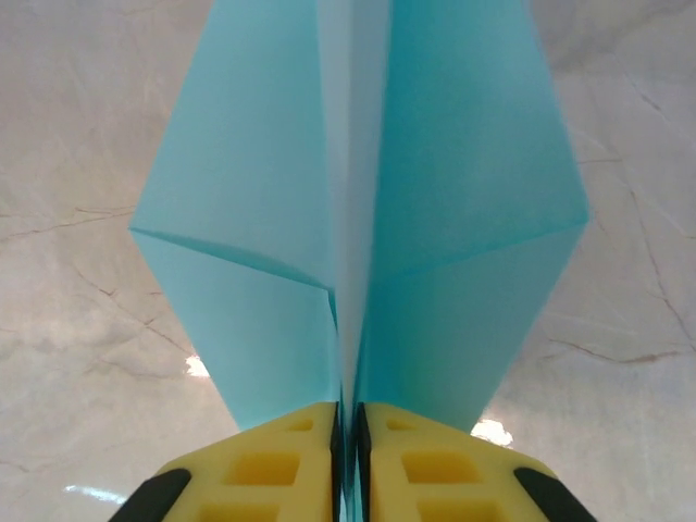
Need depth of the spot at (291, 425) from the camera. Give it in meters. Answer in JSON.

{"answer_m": 0.078}

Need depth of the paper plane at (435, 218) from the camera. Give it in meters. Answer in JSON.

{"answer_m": 0.108}

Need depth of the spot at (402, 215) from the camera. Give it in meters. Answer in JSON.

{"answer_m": 0.109}

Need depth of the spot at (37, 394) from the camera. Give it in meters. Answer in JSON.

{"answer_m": 0.142}

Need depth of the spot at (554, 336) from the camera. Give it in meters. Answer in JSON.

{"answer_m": 0.109}

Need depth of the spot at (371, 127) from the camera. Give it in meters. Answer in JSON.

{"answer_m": 0.107}

